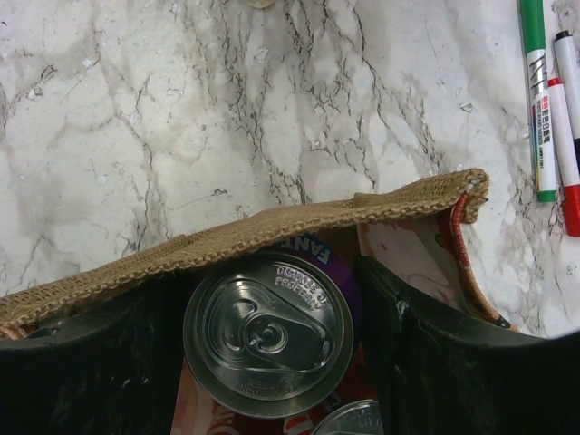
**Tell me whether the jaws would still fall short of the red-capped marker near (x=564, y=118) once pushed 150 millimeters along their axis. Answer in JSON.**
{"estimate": false}

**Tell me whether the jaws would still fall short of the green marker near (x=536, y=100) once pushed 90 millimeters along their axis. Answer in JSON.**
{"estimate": true}

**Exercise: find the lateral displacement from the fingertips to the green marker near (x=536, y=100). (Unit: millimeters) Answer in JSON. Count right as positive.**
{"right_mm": 169}

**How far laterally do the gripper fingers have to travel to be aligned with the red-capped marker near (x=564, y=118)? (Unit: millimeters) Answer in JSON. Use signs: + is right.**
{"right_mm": 186}

